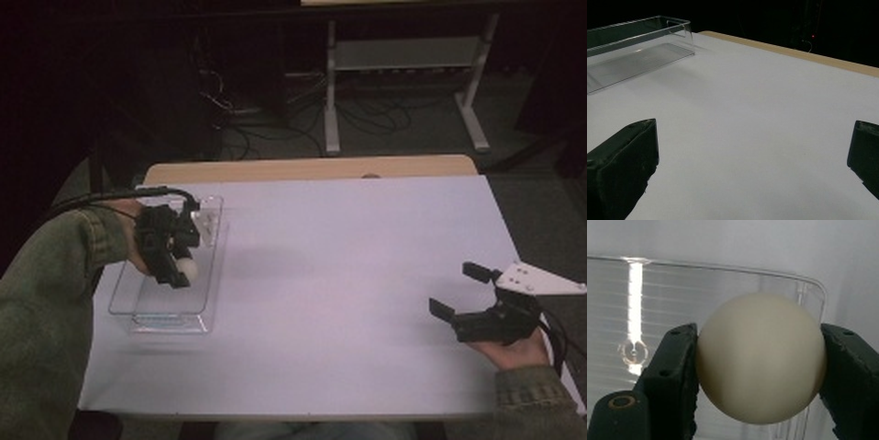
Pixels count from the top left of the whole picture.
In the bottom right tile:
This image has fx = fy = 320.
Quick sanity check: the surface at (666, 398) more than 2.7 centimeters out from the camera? Yep.
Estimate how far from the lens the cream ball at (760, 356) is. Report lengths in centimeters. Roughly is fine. 8 centimeters.
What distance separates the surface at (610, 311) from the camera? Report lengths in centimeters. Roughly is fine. 26 centimeters.
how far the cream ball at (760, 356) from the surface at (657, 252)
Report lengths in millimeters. 191 millimeters.
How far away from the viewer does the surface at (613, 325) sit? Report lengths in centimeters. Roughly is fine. 26 centimeters.
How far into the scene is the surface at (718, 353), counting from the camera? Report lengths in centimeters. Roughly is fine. 8 centimeters.
